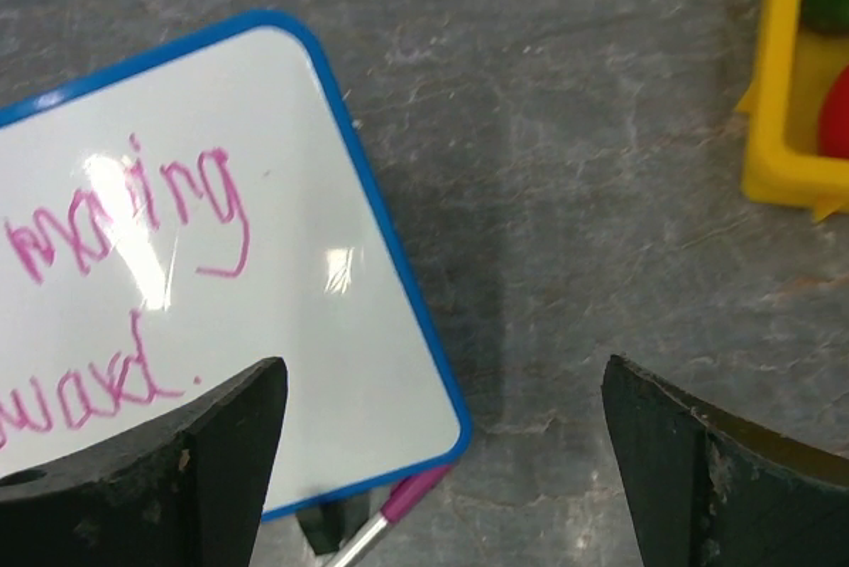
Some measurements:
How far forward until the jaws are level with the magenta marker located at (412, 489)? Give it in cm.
2.9
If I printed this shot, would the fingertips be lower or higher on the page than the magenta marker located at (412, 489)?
higher
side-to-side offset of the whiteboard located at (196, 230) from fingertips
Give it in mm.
99 to the left
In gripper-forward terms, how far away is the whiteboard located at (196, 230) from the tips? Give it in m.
0.085
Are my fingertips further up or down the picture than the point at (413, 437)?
up
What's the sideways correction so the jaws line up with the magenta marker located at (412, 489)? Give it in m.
0.018 to the left
